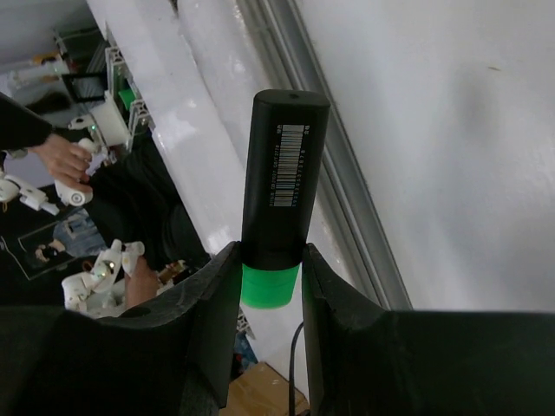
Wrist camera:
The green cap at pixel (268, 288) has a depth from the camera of 0.147 m.
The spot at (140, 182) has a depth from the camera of 1.000 m.
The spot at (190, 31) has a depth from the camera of 0.383 m.
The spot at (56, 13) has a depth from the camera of 1.995 m.
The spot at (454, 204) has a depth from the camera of 0.197 m.
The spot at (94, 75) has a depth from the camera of 1.953 m.
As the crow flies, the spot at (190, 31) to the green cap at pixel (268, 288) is 0.346 m.
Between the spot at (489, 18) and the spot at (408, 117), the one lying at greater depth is the spot at (408, 117).
